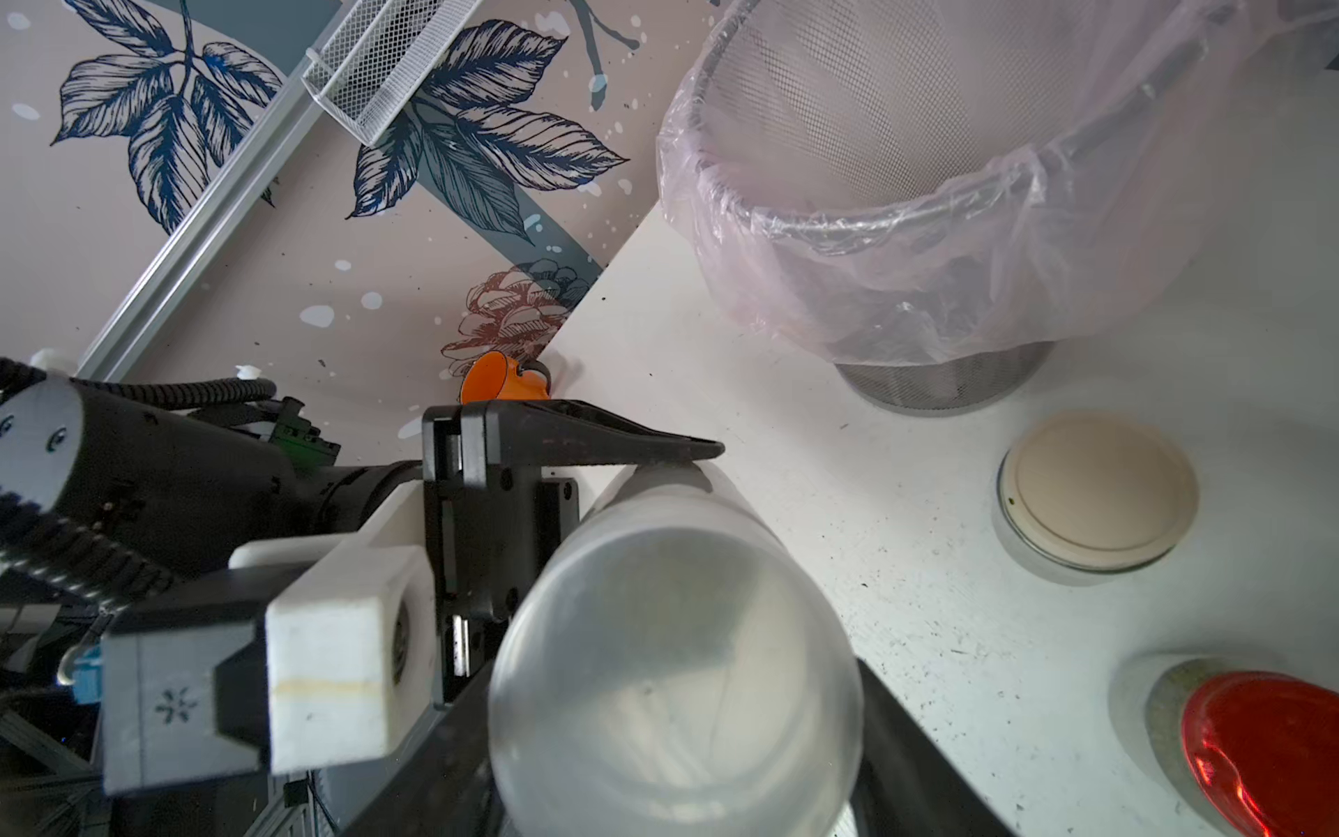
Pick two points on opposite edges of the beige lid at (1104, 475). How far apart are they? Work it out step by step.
True span ≈ 8.1 cm
Opposite edges: (1064, 565), (1129, 421)
Span in the image = √((1129 − 1064)² + (565 − 421)²) = 158 px
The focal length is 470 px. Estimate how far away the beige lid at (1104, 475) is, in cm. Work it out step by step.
Depth = focal length × true span / span in the image = 470 × 8.1 / 158 = 24.1 cm
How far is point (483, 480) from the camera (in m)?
0.161
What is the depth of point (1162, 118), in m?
0.162
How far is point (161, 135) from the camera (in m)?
0.437
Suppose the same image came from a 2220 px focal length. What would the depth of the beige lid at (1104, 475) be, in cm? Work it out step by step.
Depth = focal length × true span / span in the image = 2220 × 8.1 / 158 = 113.8 cm
